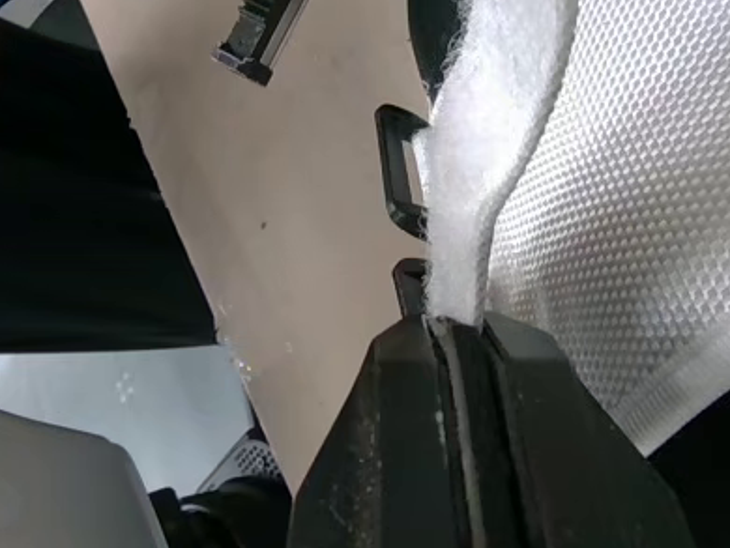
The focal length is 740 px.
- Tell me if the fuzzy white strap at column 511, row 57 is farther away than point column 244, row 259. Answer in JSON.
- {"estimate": false}
